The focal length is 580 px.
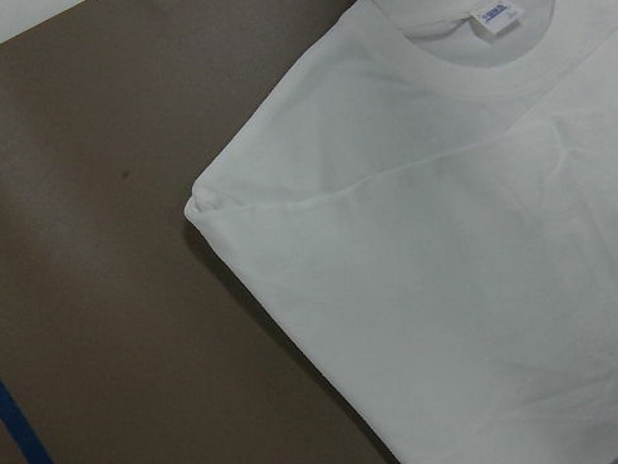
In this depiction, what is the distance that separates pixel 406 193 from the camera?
0.37 metres

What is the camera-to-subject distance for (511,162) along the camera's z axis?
1.253 ft

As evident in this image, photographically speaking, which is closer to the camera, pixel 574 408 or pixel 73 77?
pixel 574 408

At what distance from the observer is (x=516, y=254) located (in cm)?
36.2

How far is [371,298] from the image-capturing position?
34.2 centimetres

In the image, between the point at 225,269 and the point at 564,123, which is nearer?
the point at 225,269

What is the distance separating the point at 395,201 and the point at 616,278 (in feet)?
0.47

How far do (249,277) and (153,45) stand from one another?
6.47 inches

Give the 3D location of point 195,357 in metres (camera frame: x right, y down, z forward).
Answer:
(-0.063, 0.070, 0.321)

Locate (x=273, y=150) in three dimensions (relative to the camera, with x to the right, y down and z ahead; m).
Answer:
(-0.022, -0.051, 0.365)

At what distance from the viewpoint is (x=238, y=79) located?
0.38 m

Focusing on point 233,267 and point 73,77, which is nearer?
point 233,267

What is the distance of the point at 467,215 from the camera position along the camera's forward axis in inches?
14.44

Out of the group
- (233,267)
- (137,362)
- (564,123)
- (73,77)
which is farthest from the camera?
(564,123)

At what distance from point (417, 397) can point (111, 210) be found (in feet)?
0.68

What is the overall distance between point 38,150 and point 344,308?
205 millimetres

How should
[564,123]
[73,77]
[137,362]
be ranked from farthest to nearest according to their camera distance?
1. [564,123]
2. [73,77]
3. [137,362]

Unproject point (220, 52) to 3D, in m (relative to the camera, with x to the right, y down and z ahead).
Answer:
(-0.057, -0.116, 0.383)

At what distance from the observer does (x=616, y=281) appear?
36.4 cm

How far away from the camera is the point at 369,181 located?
366 mm

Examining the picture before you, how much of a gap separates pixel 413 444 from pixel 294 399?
0.229 ft

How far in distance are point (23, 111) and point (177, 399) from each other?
0.20 meters

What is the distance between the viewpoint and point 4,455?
0.962 feet
